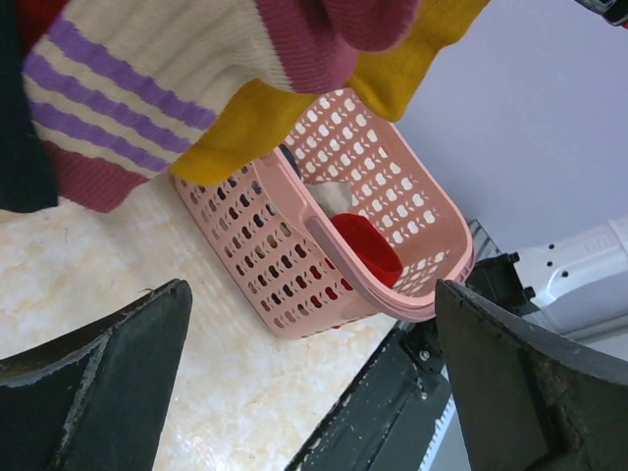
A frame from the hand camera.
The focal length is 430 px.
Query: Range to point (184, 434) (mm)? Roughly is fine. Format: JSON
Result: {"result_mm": 351}
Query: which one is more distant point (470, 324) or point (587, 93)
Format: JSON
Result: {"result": "point (587, 93)"}
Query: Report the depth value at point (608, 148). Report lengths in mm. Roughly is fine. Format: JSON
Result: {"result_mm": 691}
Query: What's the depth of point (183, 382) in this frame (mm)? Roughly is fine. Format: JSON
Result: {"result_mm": 370}
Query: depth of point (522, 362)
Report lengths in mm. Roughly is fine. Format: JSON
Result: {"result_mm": 88}
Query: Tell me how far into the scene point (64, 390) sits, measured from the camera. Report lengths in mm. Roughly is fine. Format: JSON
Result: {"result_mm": 74}
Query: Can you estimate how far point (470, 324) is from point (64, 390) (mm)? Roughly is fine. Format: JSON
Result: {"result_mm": 97}
